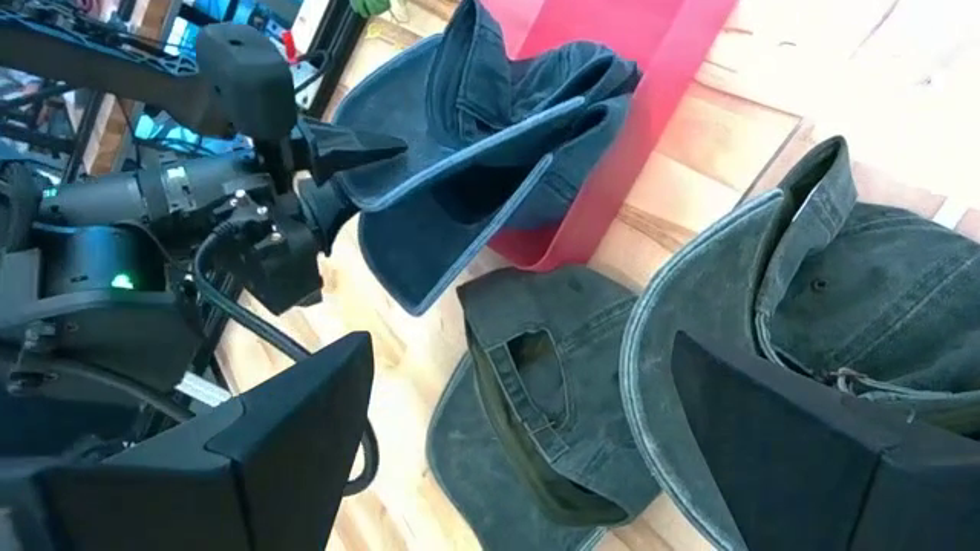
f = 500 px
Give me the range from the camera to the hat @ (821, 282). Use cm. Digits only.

26.7

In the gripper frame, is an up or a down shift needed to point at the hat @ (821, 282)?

down

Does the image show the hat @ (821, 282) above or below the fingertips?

above

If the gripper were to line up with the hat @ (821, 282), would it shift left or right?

right

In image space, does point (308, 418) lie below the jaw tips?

yes

